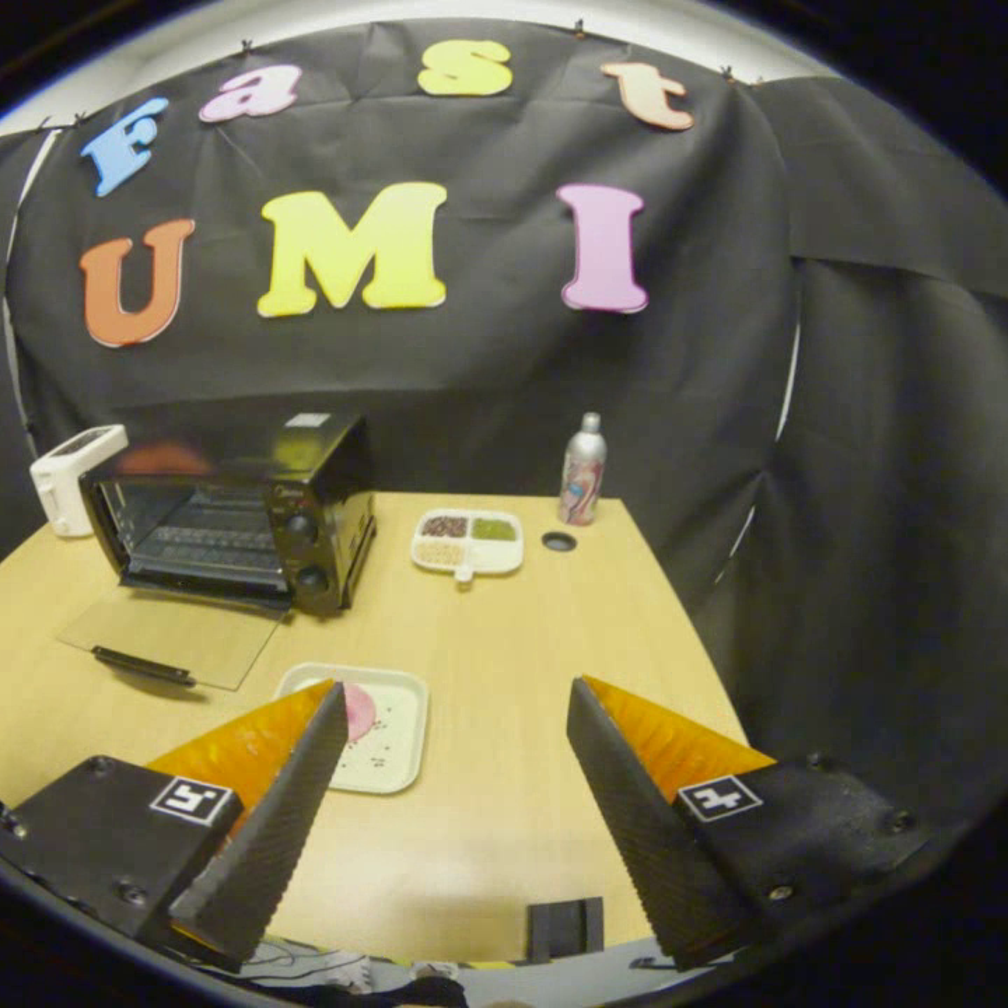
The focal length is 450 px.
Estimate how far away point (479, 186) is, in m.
0.58
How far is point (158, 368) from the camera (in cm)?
70.2
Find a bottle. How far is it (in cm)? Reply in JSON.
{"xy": [581, 473], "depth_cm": 64.5}
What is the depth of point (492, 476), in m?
0.82
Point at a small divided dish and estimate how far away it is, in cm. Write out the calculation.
Location: (469, 541)
Edge pixels: (412, 541), (523, 549)
Size in pixels = √((523 − 412)² + (549 − 541)²) = 111 px
True size ≈ 15.9 cm
Depth = focal length × true size / size in pixels = 450 × 15.9 / 111 = 64.5 cm
